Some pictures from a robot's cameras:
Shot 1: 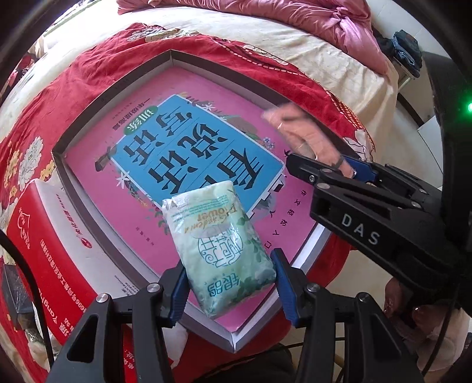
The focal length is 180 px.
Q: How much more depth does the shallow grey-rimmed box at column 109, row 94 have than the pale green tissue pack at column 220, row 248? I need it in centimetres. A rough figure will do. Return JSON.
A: {"value_cm": 7}
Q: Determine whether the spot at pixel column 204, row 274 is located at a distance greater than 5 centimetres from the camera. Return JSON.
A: {"value": true}
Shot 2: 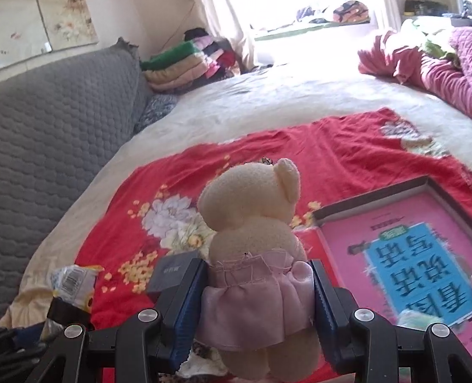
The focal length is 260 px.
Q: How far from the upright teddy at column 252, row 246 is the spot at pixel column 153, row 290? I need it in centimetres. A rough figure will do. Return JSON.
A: {"value_cm": 28}
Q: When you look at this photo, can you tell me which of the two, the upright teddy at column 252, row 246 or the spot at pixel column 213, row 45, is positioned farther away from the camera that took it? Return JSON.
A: {"value": "spot at pixel column 213, row 45"}
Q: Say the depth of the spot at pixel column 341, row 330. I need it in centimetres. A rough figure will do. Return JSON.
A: {"value_cm": 7}
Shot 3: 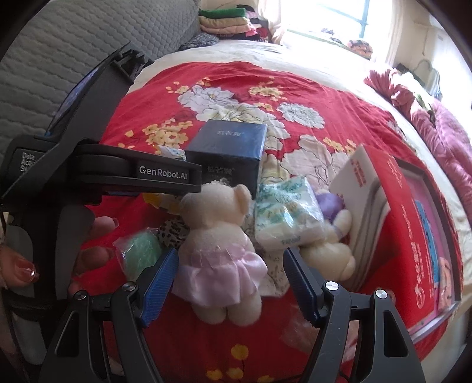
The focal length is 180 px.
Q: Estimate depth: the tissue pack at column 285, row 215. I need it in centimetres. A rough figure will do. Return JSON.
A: {"value_cm": 14}
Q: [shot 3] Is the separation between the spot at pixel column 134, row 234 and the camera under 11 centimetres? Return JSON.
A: {"value": false}
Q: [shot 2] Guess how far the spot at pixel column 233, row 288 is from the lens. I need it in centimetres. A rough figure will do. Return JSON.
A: {"value_cm": 9}
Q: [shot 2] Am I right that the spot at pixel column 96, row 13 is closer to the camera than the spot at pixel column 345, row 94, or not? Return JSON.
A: {"value": false}
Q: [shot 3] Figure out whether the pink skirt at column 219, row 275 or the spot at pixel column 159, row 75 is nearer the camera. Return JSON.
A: {"value": "pink skirt at column 219, row 275"}
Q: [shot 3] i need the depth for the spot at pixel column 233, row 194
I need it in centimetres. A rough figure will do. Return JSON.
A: {"value_cm": 13}
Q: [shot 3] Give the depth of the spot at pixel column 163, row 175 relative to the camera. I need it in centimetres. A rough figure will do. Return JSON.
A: {"value_cm": 10}
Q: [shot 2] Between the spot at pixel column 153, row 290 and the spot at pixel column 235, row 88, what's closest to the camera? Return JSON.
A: {"value": "spot at pixel column 153, row 290"}
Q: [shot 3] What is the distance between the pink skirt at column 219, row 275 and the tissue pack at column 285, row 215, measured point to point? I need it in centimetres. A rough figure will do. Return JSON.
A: {"value_cm": 7}
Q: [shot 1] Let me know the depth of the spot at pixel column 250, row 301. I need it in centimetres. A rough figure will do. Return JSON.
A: {"value_cm": 14}
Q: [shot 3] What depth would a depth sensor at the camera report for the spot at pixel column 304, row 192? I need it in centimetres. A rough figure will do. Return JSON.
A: {"value_cm": 15}
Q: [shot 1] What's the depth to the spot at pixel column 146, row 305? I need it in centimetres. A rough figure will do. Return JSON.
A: {"value_cm": 6}
